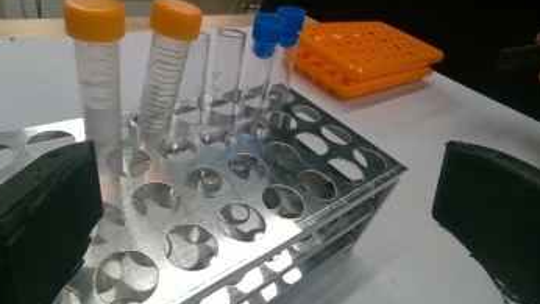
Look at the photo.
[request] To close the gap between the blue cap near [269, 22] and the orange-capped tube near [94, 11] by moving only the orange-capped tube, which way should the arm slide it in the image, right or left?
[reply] right
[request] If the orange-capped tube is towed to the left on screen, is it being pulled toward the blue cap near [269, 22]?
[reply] no
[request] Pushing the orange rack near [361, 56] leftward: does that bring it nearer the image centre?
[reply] yes
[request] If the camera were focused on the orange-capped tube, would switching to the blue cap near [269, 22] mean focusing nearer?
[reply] no
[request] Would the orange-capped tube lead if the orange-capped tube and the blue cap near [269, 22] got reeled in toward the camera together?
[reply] yes
